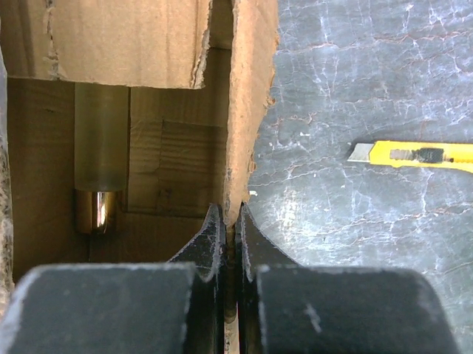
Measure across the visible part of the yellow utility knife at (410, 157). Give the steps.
Physical size ≈ 2.2 cm
Edge pixels: (410, 166), (411, 142)
Size in pixels = √((411 − 410)² + (166 − 142)²) = 24 px
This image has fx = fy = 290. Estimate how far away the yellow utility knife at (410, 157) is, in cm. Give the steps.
Distance from the camera = focal length × physical size / size in pixels = 290 × 2.2 / 24 = 26.6 cm
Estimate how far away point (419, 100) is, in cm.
27.3
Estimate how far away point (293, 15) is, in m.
0.270
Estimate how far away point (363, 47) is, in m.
0.270
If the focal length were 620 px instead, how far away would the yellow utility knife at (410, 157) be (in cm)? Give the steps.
Distance from the camera = focal length × physical size / size in pixels = 620 × 2.2 / 24 = 56.8 cm
